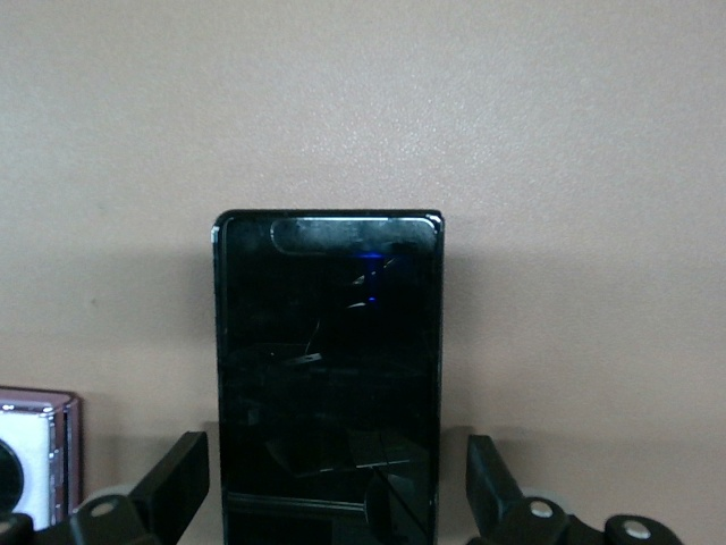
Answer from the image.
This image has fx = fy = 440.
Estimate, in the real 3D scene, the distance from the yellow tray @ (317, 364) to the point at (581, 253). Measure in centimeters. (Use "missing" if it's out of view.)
missing
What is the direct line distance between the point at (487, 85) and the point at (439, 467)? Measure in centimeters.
12.7
